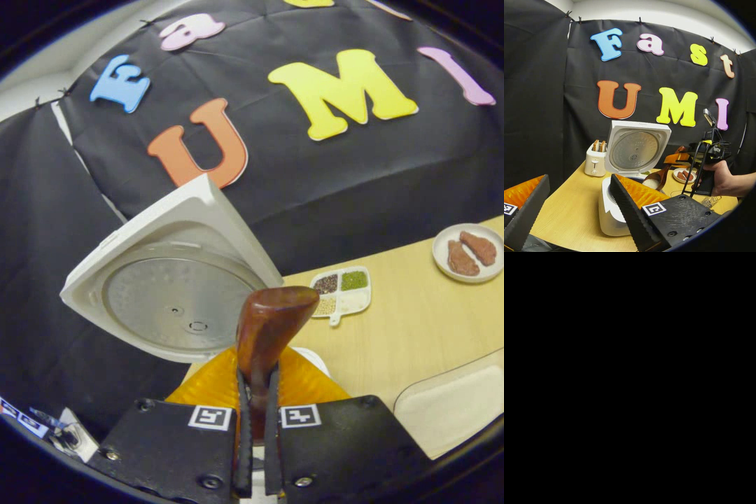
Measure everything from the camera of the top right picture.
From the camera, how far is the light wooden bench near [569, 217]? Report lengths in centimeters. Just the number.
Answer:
34.1
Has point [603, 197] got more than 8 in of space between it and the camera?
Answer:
yes
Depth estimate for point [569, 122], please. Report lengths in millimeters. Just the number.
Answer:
890
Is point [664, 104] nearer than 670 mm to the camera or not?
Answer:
no
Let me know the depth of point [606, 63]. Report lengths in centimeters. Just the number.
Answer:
85.6
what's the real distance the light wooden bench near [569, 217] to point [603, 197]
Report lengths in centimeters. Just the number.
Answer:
17.4
